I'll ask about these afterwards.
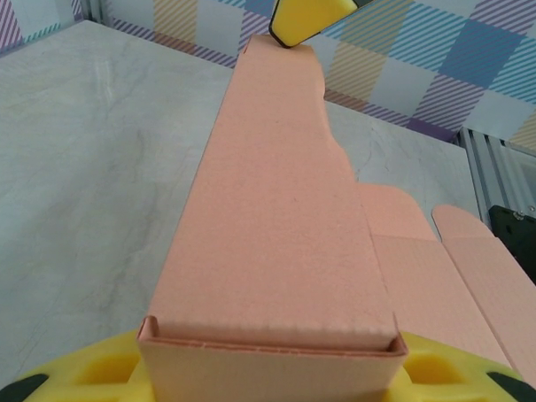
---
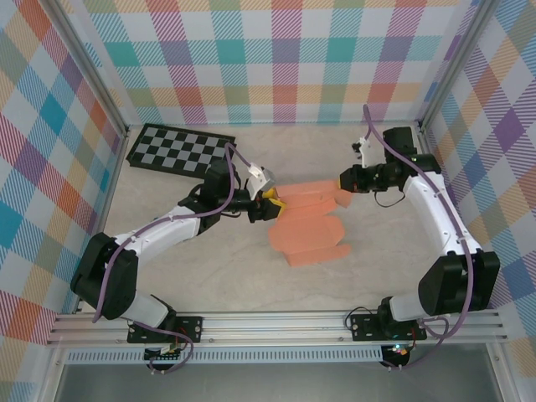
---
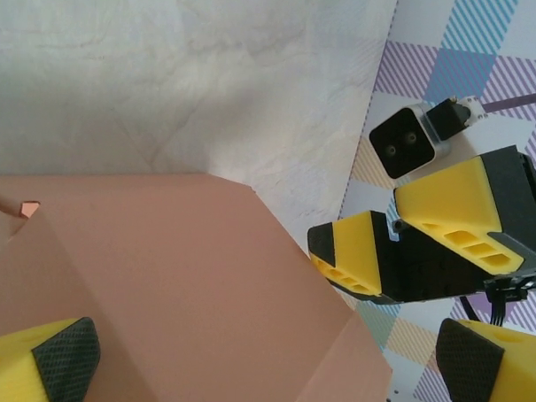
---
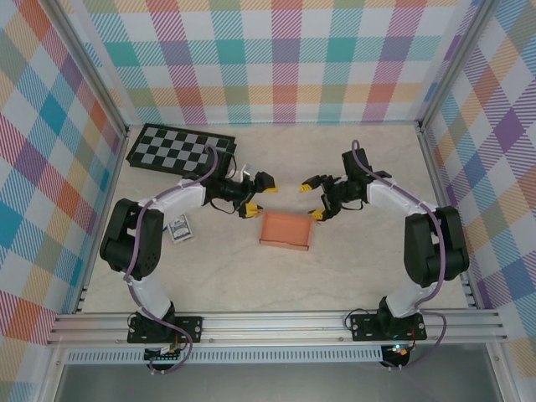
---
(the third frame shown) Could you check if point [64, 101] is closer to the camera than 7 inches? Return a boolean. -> true
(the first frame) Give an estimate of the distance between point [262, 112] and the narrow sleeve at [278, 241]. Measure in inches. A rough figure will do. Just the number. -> 2
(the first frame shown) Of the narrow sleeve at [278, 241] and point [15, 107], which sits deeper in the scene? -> point [15, 107]
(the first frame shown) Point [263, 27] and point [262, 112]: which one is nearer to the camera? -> point [262, 112]
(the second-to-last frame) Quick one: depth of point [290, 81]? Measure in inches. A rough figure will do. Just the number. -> 13
